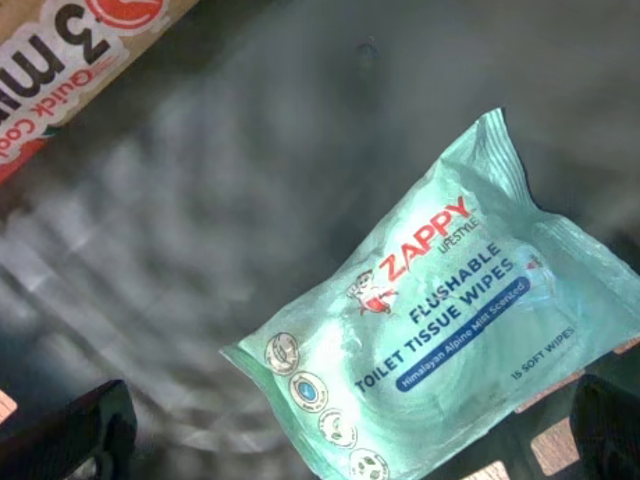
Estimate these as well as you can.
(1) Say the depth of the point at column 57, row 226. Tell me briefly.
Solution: 0.185 m or so.
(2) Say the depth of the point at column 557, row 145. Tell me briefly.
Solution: 0.168 m or so.
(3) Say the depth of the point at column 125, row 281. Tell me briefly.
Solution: 0.191 m or so.
